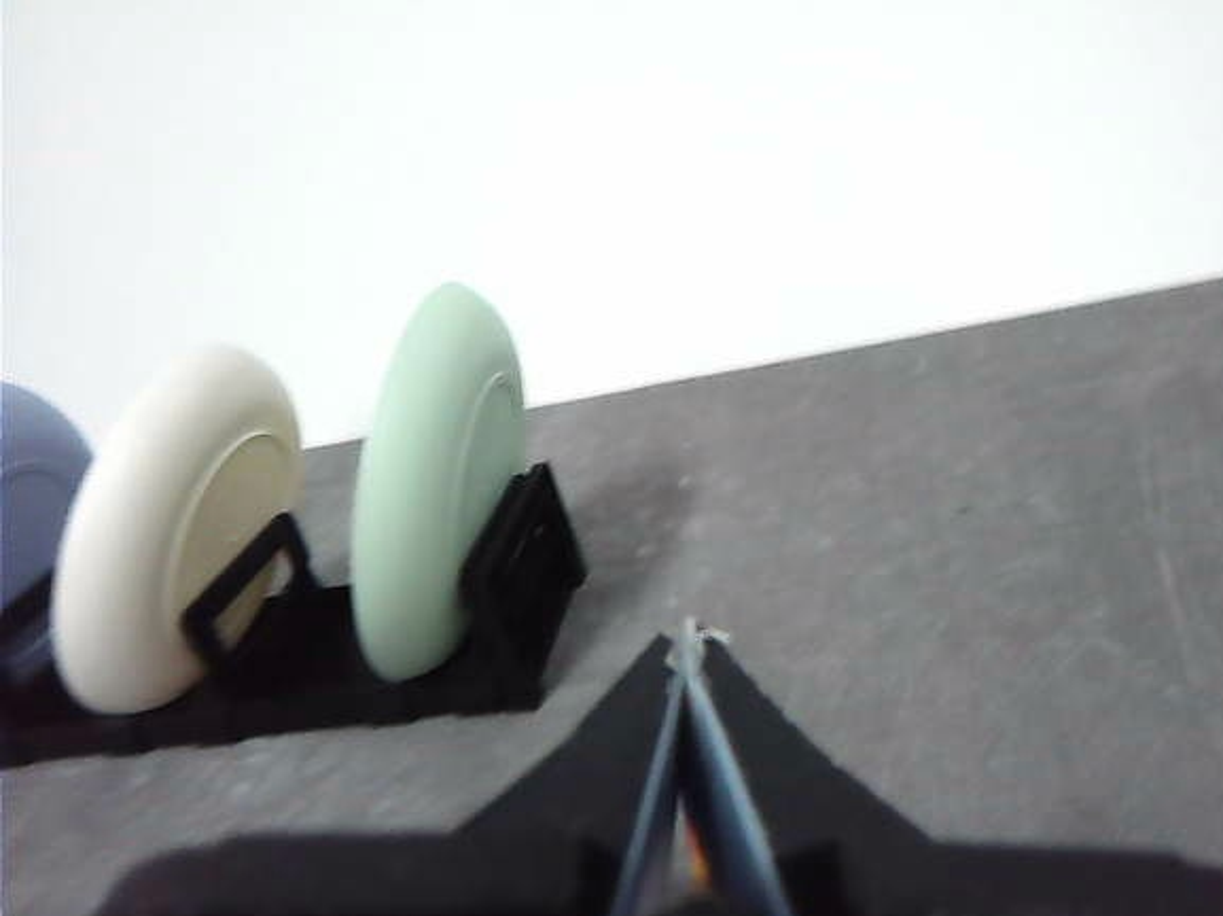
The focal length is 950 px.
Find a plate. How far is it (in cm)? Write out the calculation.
Location: (446, 450)
Edges: (377, 673), (489, 308)
Size in pixels = √((489 − 377)² + (673 − 308)²) = 382 px
Actual size ≈ 17.5 cm
Distance from the camera = focal length × actual size ÷ size in pixels = 950 × 17.5 ÷ 382 = 43.5 cm
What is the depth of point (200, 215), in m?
0.782
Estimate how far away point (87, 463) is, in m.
0.576
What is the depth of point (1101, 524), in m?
0.486
